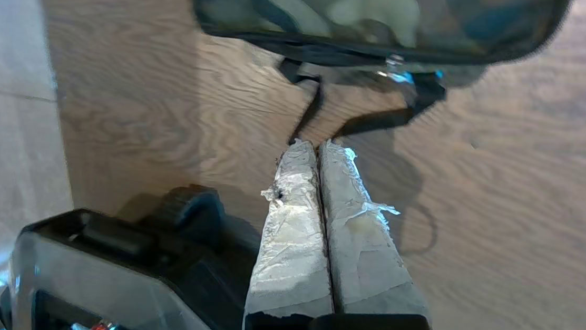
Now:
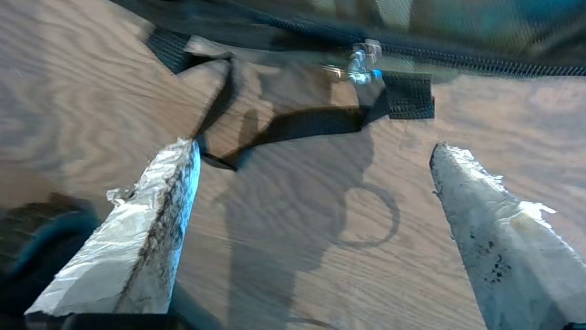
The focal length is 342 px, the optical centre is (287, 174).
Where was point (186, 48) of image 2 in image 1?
[298, 72]
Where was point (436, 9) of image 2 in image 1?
[426, 37]
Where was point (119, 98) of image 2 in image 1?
[242, 113]
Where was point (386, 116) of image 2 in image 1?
[424, 111]
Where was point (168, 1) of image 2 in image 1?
[297, 46]
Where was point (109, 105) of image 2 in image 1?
[235, 118]
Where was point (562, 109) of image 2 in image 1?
[559, 99]
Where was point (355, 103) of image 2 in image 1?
[404, 105]
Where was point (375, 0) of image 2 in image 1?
[397, 36]
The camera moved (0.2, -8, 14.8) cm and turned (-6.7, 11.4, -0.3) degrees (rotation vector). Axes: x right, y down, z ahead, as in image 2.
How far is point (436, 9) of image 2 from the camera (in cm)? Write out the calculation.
Match in image 1: (426, 37)
Lens distortion: small
Corrected for the turn = (426, 37) rotated by (6.7, -11.4, 0.3) degrees = (358, -1)
Disparity in x = 358 - 436 = -78 px
Pixels from centre = 358 - 287 = 71 px
Depth = (focal length * move right - pixels from centre * move ahead) / disparity = (342 * 0.2 - 71 * 14.8) / (-78) = (68.4 - 1050.8) / (-78) = -982.4 / (-78) = 12.6 cm
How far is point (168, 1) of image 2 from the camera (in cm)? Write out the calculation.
Match in image 1: (297, 46)
Lens distortion: small
Corrected for the turn = (297, 46) rotated by (6.7, -11.4, 0.3) degrees = (228, -4)
Disparity in x = 228 - 168 = 60 px
Pixels from centre = 228 - 287 = -59 px
Depth = (focal length * move right - pixels from centre * move ahead) / disparity = (342 * 0.2 - (-59) * 14.8) / 60 = (68.4 - (-873.2)) / 60 = 941.6 / 60 = 15.7 cm
